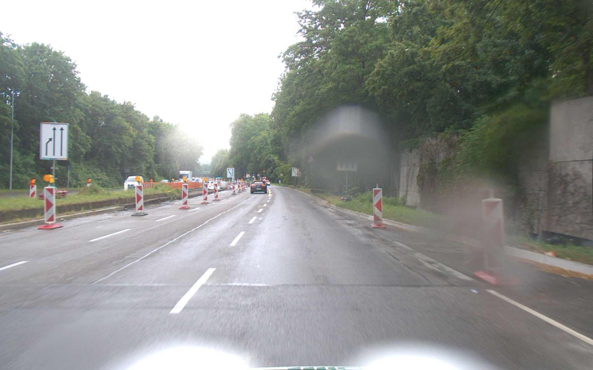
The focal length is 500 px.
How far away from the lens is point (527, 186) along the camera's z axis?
20.3 metres

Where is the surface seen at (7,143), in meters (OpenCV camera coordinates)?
(-30.83, -3.90, 52.32)

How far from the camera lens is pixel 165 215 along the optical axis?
2145cm

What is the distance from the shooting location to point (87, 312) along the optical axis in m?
5.93

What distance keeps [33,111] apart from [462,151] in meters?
46.1

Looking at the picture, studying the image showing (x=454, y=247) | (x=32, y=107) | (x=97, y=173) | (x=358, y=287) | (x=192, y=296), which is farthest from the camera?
(x=97, y=173)

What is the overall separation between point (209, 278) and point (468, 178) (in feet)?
62.7

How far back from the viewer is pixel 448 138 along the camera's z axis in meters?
25.8

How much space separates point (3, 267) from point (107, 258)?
69.1 inches

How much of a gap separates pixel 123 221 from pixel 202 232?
18.2ft

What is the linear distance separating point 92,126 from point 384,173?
51511mm

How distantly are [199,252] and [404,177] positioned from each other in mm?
23145

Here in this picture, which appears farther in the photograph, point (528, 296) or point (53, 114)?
point (53, 114)

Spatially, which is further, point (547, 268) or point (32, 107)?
point (32, 107)

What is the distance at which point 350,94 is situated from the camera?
36.9m

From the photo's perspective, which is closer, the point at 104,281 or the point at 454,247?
the point at 104,281

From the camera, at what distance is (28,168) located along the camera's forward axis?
52447mm

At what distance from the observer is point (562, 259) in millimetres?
8965

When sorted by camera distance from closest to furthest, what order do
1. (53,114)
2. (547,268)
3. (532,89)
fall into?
(547,268), (532,89), (53,114)

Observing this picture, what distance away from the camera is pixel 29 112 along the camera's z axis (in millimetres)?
52470

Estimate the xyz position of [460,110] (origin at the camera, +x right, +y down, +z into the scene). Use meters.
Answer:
(8.97, -3.83, 27.99)

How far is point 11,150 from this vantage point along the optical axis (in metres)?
51.0

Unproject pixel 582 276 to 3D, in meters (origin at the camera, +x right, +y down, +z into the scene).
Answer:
(4.57, 1.47, 8.09)
